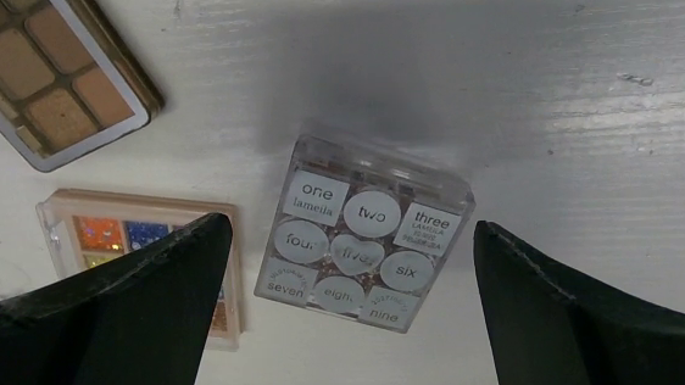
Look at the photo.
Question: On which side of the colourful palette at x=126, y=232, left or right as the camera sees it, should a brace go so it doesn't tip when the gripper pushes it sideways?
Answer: left

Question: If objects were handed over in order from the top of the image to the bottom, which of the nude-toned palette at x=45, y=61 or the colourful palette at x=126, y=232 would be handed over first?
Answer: the nude-toned palette

